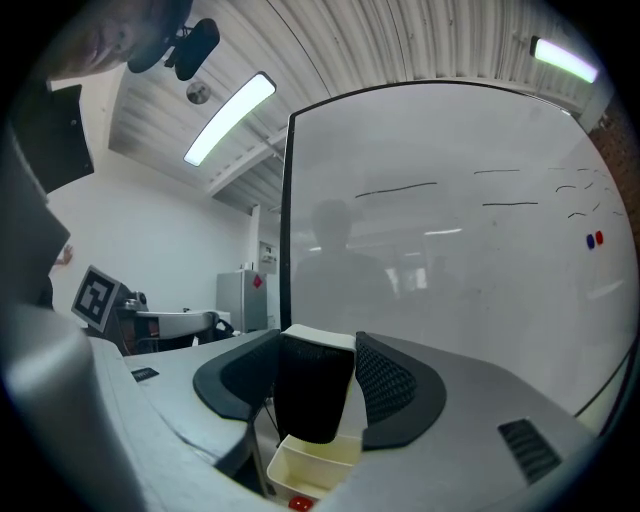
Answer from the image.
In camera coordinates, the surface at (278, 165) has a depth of 209 cm.
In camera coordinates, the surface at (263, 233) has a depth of 297 cm.
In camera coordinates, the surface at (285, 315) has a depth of 23 cm.
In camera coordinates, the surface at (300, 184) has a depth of 28 cm.
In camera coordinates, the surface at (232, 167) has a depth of 185 cm.
